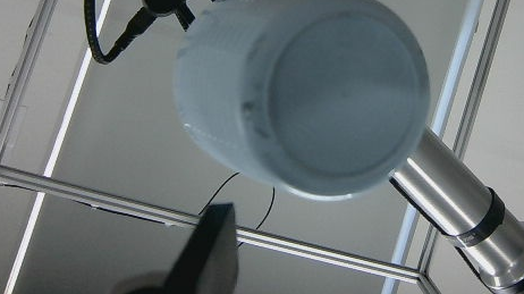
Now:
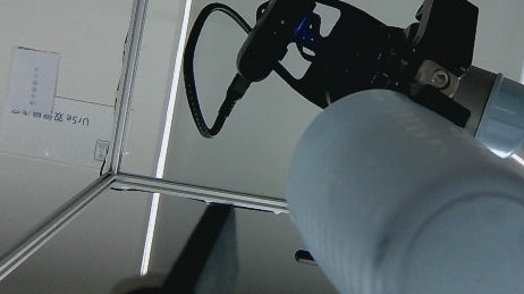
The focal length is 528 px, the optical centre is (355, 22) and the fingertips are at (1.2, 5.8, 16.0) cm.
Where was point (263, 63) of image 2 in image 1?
out of view
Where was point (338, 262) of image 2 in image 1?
[210, 110]
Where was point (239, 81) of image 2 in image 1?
[143, 14]
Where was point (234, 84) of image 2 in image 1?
[136, 17]
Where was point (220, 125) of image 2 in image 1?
[116, 54]
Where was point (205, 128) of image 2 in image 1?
[100, 55]
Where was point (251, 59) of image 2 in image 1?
out of view
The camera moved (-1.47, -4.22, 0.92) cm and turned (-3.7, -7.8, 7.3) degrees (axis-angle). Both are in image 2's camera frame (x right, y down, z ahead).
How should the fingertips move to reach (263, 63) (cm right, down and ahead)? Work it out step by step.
In image 1: out of view, so can't triangulate
Depth: about 32.8 cm
Right of the camera = (x - centre x) * depth / focal length = (263 - 355) * 32.8 / 528 = -5.7 cm
Down from the camera = (y - centre y) * depth / focal length = (63 - 22) * 32.8 / 528 = 2.5 cm
Offset = (right, down, depth) - fingertips = (-5.7, 2.5, 32.8) - (1.2, 5.8, 16.0) = (-6.9, -3.3, 16.8) cm
Between the fingers? no
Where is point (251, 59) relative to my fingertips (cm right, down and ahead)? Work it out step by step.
In image 1: out of view, so can't triangulate
Depth: about 32.5 cm
Right of the camera = (x - centre x) * depth / focal length = (251 - 355) * 32.5 / 528 = -6.4 cm
Down from the camera = (y - centre y) * depth / focal length = (59 - 22) * 32.5 / 528 = 2.3 cm
Offset = (right, down, depth) - fingertips = (-6.4, 2.3, 32.5) - (1.2, 5.8, 16.0) = (-7.6, -3.5, 16.5) cm
Between the fingers? no
